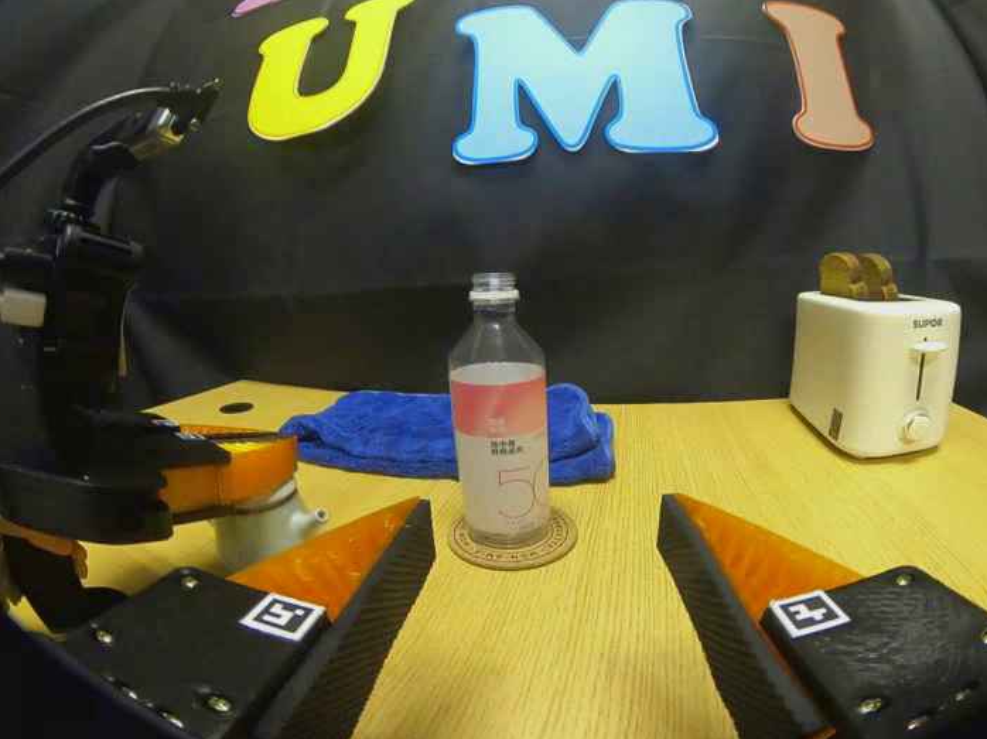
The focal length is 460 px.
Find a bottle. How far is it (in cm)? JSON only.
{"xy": [494, 361], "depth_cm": 23.5}
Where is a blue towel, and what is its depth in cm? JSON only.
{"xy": [381, 431], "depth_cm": 40.1}
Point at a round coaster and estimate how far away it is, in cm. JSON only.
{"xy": [545, 551], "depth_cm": 24.3}
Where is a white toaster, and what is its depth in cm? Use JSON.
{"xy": [871, 346], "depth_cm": 29.3}
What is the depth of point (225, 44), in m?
0.60
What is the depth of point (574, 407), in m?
0.41
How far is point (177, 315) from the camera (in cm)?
63.4
